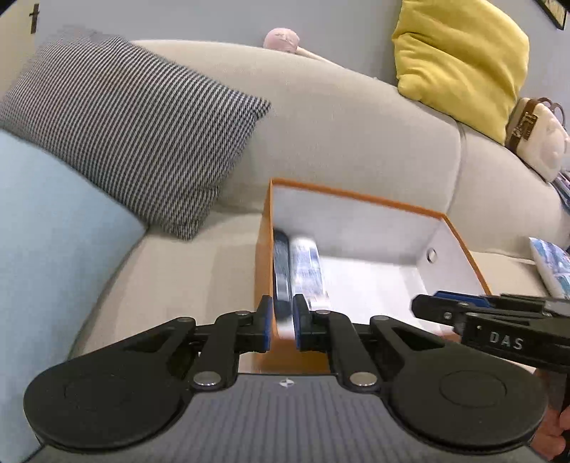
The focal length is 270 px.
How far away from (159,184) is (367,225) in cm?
30.3

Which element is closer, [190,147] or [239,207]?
[190,147]

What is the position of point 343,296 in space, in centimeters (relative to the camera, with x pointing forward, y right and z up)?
(35.2, 8.4, -7.7)

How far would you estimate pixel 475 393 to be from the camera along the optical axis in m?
0.043

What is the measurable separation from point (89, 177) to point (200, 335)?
1.162 ft

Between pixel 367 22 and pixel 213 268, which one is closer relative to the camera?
pixel 213 268

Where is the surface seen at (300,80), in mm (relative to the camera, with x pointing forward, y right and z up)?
(391, 31, 274)

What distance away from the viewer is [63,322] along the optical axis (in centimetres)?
16.8

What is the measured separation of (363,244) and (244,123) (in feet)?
0.844

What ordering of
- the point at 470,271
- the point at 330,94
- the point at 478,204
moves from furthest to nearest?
the point at 478,204 → the point at 330,94 → the point at 470,271

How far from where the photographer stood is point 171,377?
0.057 meters

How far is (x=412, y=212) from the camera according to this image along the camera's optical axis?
0.367 m

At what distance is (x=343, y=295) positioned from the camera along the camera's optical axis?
35.5 cm

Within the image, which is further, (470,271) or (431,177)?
(431,177)

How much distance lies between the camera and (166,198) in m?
0.338

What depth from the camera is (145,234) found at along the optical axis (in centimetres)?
36.0

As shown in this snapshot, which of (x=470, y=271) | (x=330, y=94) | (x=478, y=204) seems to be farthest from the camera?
(x=478, y=204)

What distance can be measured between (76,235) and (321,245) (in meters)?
0.329

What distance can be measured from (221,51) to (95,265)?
38.6cm

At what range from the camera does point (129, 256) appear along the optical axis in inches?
12.68

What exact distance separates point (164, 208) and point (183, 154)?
3.17 inches

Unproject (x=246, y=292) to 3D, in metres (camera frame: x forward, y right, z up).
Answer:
(0.328, -0.045, -0.065)

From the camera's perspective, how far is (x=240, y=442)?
0.132 ft
